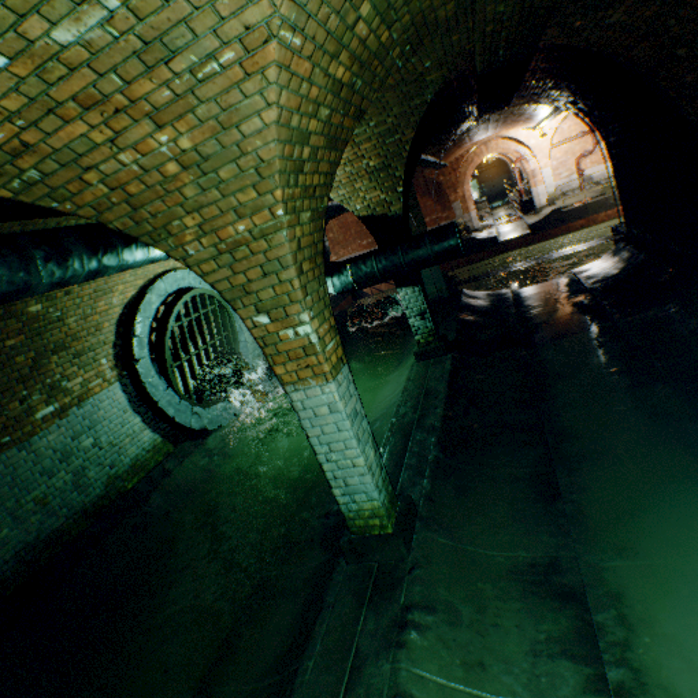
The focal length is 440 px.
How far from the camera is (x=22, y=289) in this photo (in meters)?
3.98

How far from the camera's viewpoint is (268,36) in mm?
2070

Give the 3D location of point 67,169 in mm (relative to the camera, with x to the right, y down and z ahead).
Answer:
(-1750, -1122, 2676)

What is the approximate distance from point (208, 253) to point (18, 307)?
171 inches

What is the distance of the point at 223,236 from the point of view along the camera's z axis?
10.3 ft

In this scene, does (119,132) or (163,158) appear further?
(163,158)

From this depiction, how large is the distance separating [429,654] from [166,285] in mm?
7576

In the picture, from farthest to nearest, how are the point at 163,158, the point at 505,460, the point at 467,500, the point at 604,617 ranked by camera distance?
1. the point at 505,460
2. the point at 467,500
3. the point at 604,617
4. the point at 163,158

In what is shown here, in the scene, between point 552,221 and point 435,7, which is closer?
point 435,7

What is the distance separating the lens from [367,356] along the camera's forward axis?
12.0 metres

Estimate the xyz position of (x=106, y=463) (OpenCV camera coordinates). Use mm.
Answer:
(-3918, 1830, 7067)

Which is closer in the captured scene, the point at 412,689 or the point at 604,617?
the point at 412,689

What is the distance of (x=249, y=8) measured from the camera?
1.95m

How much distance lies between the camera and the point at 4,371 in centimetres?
589

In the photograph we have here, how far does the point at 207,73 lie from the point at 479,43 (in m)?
3.89

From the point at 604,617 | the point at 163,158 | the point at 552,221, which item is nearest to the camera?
the point at 163,158

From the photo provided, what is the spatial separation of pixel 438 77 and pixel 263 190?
4123mm

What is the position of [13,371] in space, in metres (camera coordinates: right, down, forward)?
(-4.63, 0.30, 6.00)

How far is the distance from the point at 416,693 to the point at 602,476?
9.97 feet

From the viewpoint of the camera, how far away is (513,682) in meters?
3.07

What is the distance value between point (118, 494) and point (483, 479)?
574 centimetres

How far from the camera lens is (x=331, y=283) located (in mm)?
8147

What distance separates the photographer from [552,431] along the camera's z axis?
5.85m
